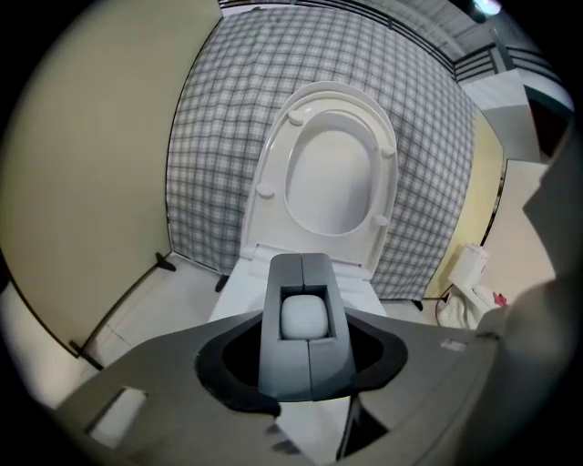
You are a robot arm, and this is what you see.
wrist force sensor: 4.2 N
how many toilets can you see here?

there's just one toilet.

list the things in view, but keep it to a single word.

toilet

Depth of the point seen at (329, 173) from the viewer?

34.8 cm

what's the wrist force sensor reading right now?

the wrist force sensor reads 4.2 N.

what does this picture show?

a gripper camera is looking at a white toilet with its seat raised, in front of a grey and white checked covering and between plain beige panels.

